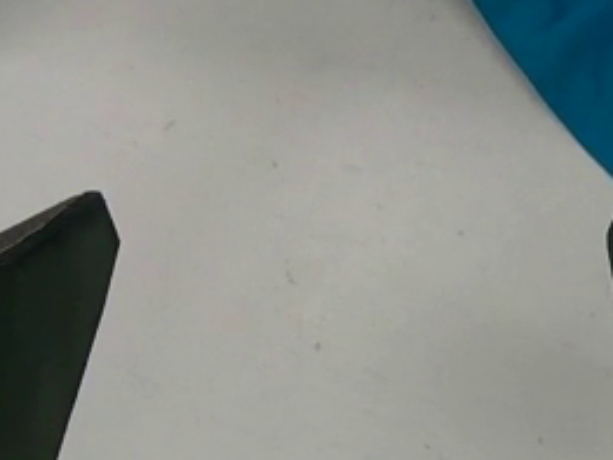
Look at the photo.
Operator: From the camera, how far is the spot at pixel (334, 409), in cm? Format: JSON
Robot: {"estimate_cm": 36.2}
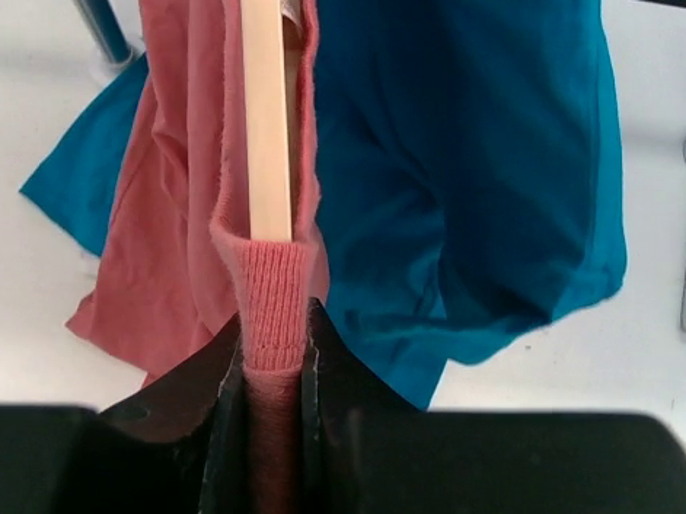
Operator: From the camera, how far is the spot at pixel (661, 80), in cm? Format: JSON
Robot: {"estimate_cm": 57.9}
